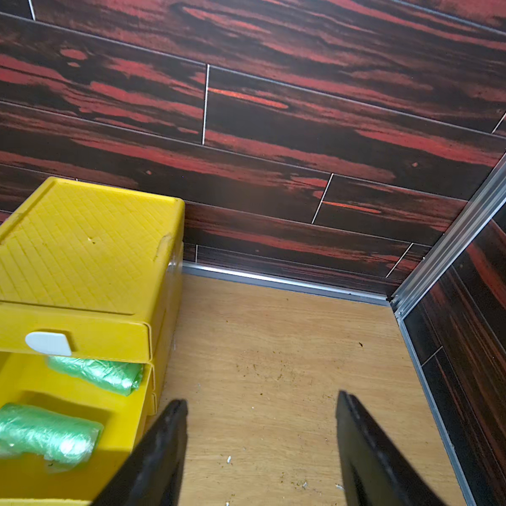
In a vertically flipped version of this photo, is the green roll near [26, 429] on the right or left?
left
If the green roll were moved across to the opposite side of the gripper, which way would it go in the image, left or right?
right
